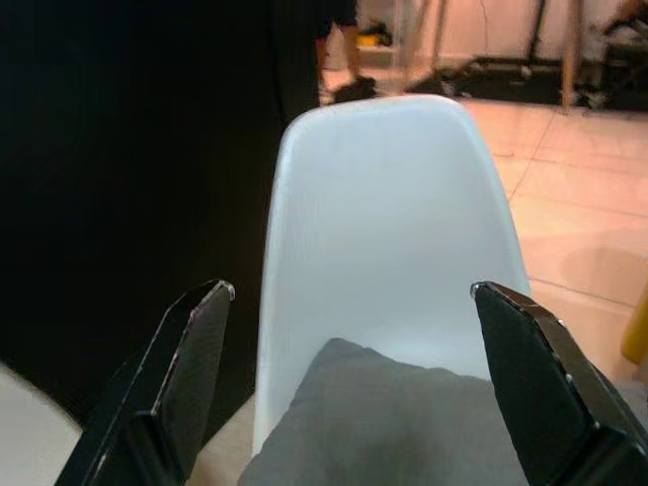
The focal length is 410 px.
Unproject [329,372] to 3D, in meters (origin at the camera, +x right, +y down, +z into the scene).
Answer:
(0.004, 0.156, 0.499)

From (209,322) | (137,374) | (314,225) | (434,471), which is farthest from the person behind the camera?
(314,225)

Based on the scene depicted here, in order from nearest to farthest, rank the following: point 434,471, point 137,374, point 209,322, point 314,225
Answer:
point 137,374, point 209,322, point 434,471, point 314,225

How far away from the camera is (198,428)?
0.084 m

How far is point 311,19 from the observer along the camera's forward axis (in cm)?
86.1

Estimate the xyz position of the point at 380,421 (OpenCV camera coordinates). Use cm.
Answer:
(5.7, 18.8, 43.3)

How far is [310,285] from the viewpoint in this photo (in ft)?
1.745

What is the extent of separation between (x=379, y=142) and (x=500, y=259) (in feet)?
0.696

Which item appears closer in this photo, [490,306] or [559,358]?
[559,358]

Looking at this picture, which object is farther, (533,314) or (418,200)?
(418,200)

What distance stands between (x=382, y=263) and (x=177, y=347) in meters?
0.479

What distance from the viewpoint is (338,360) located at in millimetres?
516

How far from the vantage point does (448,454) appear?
15.45 inches

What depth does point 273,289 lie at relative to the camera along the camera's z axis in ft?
1.672

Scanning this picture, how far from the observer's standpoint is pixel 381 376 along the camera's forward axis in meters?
0.490

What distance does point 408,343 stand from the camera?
55.8 centimetres

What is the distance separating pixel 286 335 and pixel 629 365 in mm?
886

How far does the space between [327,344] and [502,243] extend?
0.846 feet

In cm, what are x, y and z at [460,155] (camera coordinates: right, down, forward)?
(16.4, -10.7, 50.6)

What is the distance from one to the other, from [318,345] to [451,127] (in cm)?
32.4

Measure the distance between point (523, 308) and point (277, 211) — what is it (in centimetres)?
42.2

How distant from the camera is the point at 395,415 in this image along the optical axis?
437 millimetres

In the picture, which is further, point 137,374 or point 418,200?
point 418,200
